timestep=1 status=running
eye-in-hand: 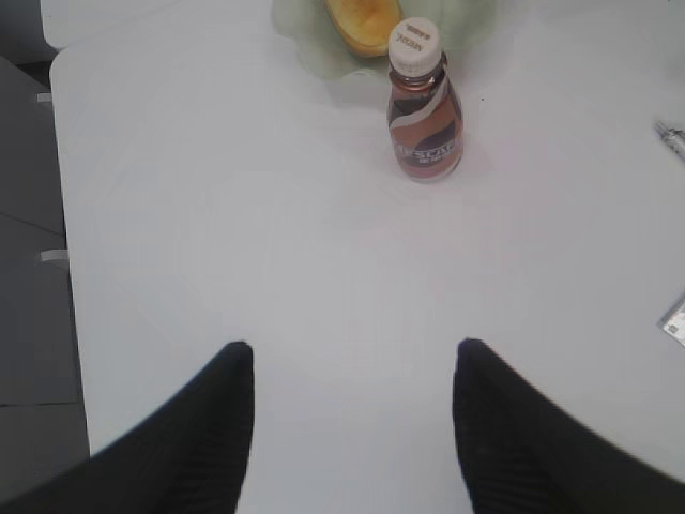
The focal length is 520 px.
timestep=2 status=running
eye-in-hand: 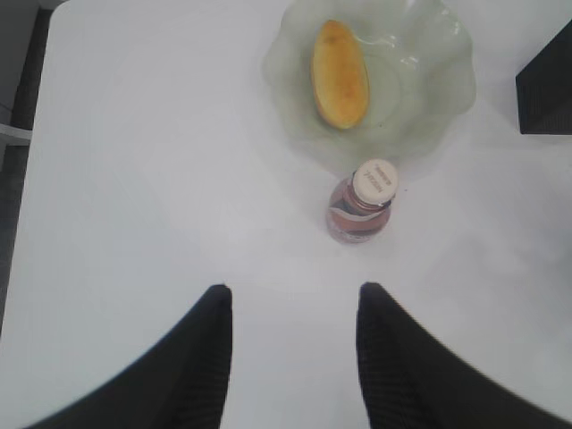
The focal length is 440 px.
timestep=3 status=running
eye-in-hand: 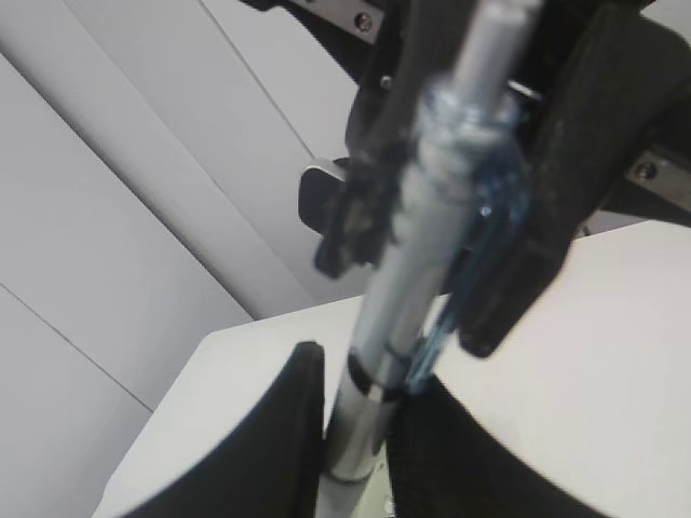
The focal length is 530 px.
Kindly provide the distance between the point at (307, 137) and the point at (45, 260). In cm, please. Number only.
63.8

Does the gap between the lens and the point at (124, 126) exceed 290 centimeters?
no

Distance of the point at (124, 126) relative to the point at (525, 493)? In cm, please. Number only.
136.6

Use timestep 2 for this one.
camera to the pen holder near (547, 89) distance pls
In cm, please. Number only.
44.4

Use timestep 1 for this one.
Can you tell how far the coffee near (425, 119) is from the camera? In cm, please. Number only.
36.8

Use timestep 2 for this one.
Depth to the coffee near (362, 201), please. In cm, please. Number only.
32.6

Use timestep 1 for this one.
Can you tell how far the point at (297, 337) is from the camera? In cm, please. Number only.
45.4

